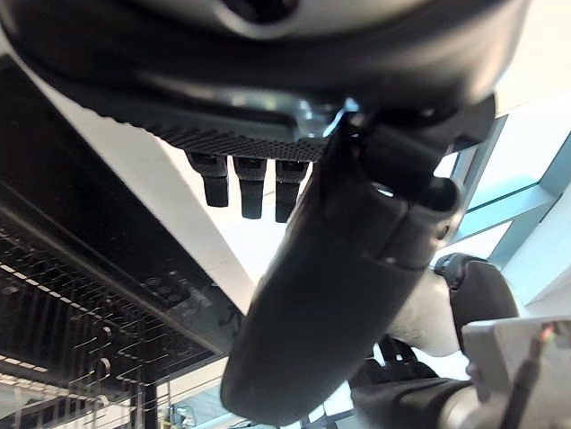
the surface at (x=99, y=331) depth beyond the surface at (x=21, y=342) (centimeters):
5.9
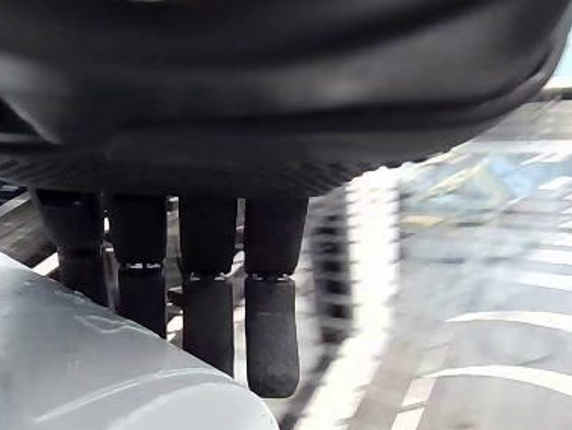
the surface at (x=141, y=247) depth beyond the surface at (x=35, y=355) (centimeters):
5.8
